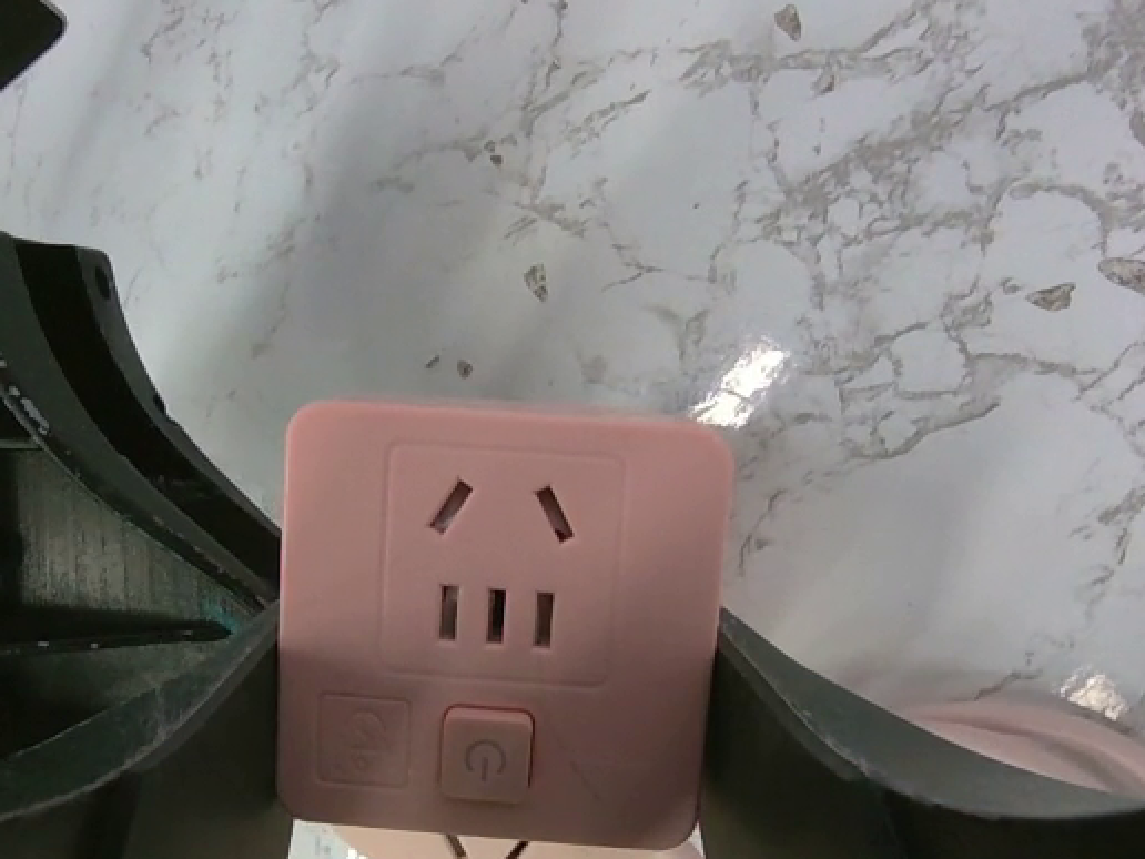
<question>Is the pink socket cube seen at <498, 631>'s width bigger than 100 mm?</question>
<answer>no</answer>
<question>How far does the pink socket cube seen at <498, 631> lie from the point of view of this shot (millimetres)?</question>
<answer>116 mm</answer>
